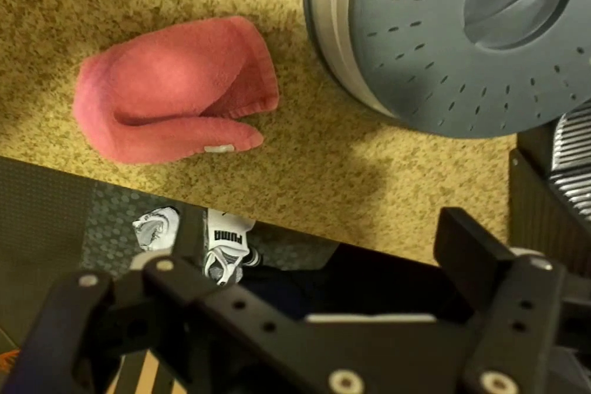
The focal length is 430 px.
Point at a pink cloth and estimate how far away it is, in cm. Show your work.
Pixel: (183, 78)
Opposite edges: (73, 107), (275, 77)
Size in the image = √((275 − 73)² + (107 − 77)²) = 204 px
Real size ≈ 17.9 cm
Distance from the camera = focal length × real size / size in the image = 430 × 17.9 / 204 = 37.7 cm
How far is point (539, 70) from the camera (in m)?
0.31
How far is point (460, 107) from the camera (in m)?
0.33
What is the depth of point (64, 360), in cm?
8.2
